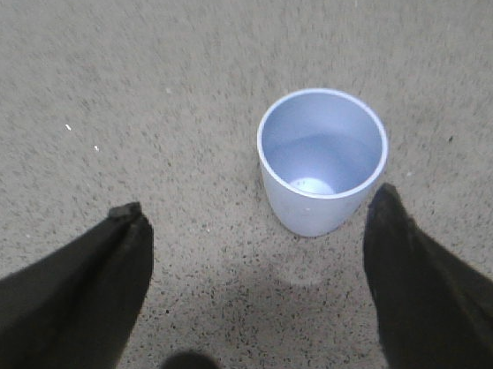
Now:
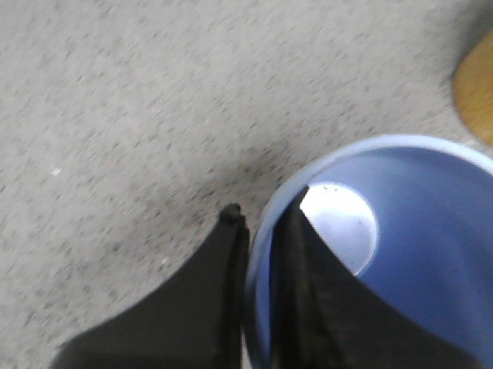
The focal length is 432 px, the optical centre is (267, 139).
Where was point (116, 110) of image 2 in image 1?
[329, 66]
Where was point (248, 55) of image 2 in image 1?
[422, 52]
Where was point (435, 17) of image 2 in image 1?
out of view
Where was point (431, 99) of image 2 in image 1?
out of view
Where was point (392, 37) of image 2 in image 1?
out of view
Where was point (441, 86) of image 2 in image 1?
out of view
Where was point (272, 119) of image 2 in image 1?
[435, 92]
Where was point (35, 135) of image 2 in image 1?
[277, 69]
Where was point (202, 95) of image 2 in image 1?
[387, 69]
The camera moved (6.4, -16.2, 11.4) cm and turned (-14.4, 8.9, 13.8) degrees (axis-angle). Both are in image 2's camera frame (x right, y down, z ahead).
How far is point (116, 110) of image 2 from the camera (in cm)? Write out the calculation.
In image 1: (329, 66)
Lens distortion: small
With the camera's turn undone = (329, 66) rotated by (14.4, -8.9, -13.8) degrees = (230, -57)
Shift in y = -57 - 110 = -167 px
Pixels from centre = -57 - 139 = -196 px
Depth = (focal length · move down - pixels from centre · move ahead) / shift = (432 · (-16.2) - (-196) · 11.4) / (-167) = (-6998.4 - (-2234.4)) / (-167) = -4764 / (-167) = 28.5 cm
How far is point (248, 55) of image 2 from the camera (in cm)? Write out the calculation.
In image 1: (422, 52)
Lens distortion: small
With the camera's turn undone = (422, 52) rotated by (14.4, -8.9, -13.8) degrees = (321, -92)
Shift in y = -92 - 55 = -147 px
Pixels from centre = -92 - 139 = -231 px
Depth = (focal length · move down - pixels from centre · move ahead) / shift = (432 · (-16.2) - (-231) · 11.4) / (-147) = (-6998.4 - (-2633.4)) / (-147) = -4365 / (-147) = 29.7 cm
